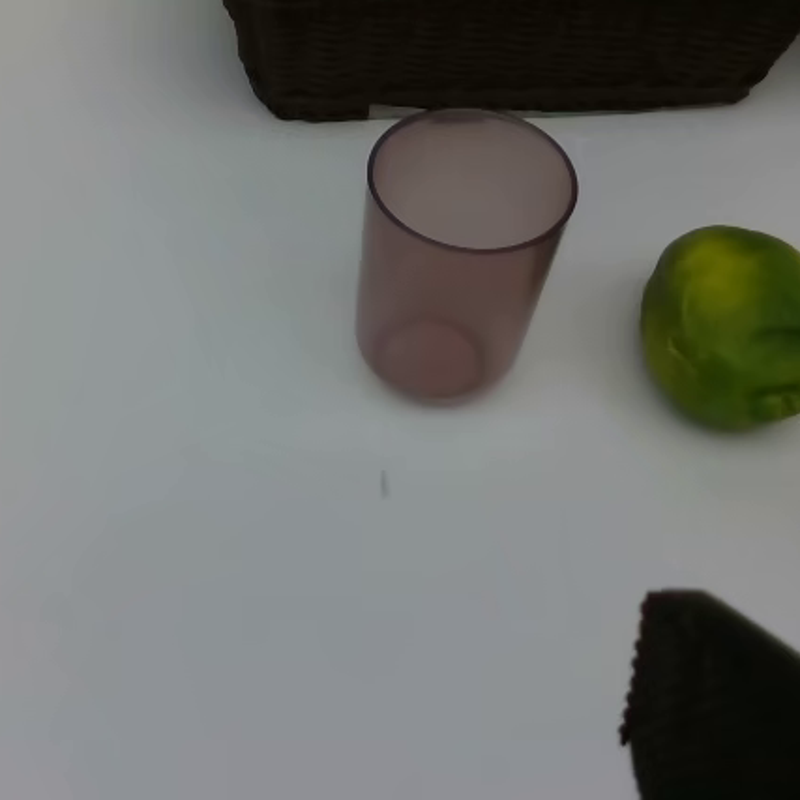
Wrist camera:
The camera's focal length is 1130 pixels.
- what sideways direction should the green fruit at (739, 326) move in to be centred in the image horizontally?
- left
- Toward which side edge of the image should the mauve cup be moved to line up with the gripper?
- left
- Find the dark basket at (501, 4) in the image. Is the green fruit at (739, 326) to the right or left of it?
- right
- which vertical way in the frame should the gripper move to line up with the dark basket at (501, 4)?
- up
